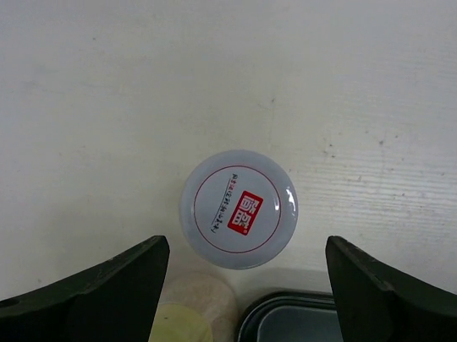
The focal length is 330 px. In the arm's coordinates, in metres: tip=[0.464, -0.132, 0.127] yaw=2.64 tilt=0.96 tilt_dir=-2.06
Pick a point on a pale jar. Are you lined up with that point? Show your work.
Pale jar: pixel (190, 325)
Where the gripper would land if lowered straight down: (247, 243)
Offset right in the picture ≈ -0.029 m
Offset up in the picture ≈ -0.042 m
Picture right, in the arm's axes = (cos(yaw), sin(yaw)) = (cos(2.64), sin(2.64)) = (-0.877, 0.481)
Picture up, in the arm's axes = (-sin(yaw), cos(yaw)) = (-0.481, -0.877)
Move = offset right · picture right + offset up · picture up = -0.029 · (-0.877, 0.481) + (-0.042) · (-0.481, -0.877) = (0.046, 0.023) m
Target = tip + move = (0.464, -0.132) + (0.046, 0.023) = (0.510, -0.109) m
Length of the move = √(0.046² + 0.023²) = 0.051 m
Lined up (within 0.02 m)? 0.051 ≥ 0.02, so no
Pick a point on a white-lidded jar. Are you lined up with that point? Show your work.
White-lidded jar: pixel (238, 209)
Where the gripper would land if lowered straight down: (247, 243)
Offset right in the picture ≈ -0.004 m
Offset up in the picture ≈ 0.017 m
Picture right, in the arm's axes = (cos(yaw), sin(yaw)) = (cos(2.64), sin(2.64)) = (-0.877, 0.481)
Picture up, in the arm's axes = (-sin(yaw), cos(yaw)) = (-0.481, -0.877)
Move = offset right · picture right + offset up · picture up = -0.004 · (-0.877, 0.481) + 0.017 · (-0.481, -0.877) = (-0.005, -0.017) m
Target = tip + move = (0.464, -0.132) + (-0.005, -0.017) = (0.459, -0.149) m
Length of the move = √((-0.005)² + (-0.017)²) = 0.018 m
Lined up (within 0.02 m)? 0.018 < 0.02, so yes
